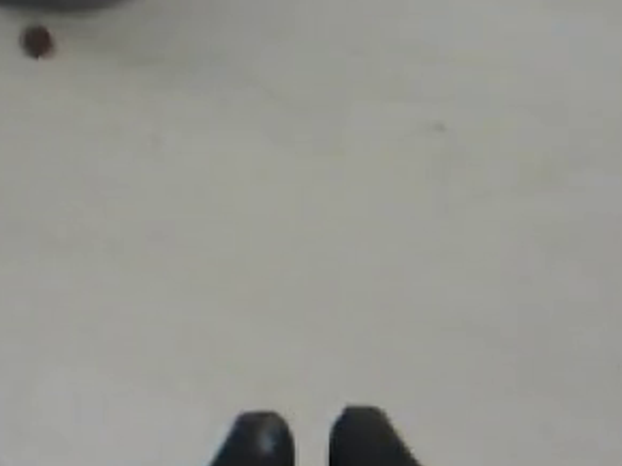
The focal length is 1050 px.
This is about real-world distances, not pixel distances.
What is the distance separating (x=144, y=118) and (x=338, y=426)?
0.18m

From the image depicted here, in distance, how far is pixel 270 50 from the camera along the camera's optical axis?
0.959ft

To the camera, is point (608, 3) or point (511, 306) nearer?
point (511, 306)

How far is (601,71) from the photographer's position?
293 millimetres

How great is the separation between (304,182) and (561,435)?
0.09 metres

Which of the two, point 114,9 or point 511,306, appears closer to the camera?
point 511,306

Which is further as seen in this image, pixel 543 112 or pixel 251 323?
pixel 543 112

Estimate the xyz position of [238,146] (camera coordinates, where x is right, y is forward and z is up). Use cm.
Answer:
(-1.9, 27.4, 2.3)

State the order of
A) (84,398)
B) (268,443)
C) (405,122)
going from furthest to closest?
1. (405,122)
2. (84,398)
3. (268,443)

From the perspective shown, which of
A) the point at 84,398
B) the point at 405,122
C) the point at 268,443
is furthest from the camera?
the point at 405,122

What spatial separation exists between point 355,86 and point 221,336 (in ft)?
0.27

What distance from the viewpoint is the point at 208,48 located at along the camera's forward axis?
29.2cm

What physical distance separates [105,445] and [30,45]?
0.12 meters

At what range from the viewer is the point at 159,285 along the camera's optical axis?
25.1 cm

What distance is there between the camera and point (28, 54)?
0.943ft

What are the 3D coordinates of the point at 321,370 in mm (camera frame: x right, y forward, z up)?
(2, 240, -31)

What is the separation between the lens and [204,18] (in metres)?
0.30

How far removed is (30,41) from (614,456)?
0.600ft

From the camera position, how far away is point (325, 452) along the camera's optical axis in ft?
0.75

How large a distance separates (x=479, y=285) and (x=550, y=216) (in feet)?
0.09

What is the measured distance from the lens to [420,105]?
0.28m

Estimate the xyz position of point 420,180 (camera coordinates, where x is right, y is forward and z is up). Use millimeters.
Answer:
(28, 270, 13)

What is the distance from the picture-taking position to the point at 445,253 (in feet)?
0.85
